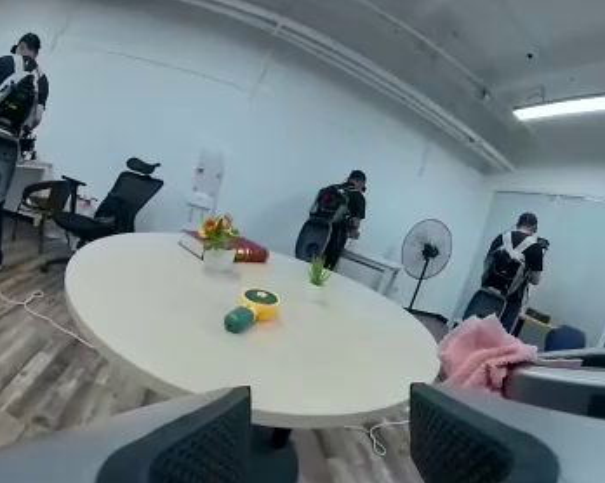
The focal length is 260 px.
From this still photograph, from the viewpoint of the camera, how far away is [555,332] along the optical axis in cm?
205.2

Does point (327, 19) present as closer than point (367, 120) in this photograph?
Yes

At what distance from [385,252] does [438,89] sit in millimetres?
2501

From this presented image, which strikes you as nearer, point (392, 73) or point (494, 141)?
point (392, 73)

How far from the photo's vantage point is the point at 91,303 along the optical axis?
38.7 centimetres

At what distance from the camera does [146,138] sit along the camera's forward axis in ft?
9.10

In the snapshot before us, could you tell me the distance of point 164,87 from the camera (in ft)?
8.98

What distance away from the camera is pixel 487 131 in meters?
3.55

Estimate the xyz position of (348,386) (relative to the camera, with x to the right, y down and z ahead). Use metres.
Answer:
(0.071, 0.233, 0.382)

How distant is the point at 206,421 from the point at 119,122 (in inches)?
142.94

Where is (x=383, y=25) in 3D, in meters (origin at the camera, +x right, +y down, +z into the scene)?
(0.908, -2.656, 2.645)

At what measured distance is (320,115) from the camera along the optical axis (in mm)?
3248

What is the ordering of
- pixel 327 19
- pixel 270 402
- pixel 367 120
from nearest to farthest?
1. pixel 270 402
2. pixel 327 19
3. pixel 367 120

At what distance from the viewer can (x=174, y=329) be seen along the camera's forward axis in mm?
405

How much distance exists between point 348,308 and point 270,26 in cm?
315.6

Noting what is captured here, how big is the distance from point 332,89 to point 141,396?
3676 mm

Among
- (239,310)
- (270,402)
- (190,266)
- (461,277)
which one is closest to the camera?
(270,402)

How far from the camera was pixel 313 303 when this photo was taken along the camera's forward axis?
2.368 ft

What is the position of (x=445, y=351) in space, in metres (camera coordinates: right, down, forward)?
(0.098, 0.076, 0.156)

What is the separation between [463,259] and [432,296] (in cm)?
88.9

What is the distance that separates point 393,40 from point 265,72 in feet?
5.60

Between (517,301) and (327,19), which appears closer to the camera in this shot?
(517,301)

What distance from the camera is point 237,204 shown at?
3133mm
